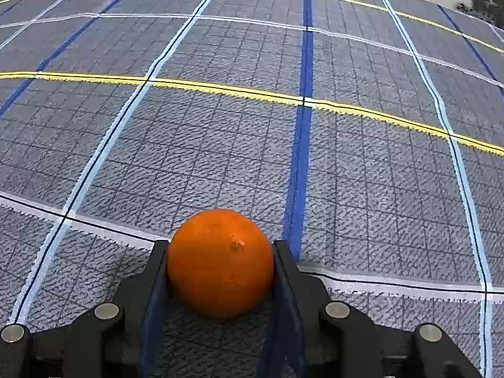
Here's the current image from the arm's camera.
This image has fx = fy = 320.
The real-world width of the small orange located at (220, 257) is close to 37 millimetres.
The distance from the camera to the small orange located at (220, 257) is 97 millimetres.
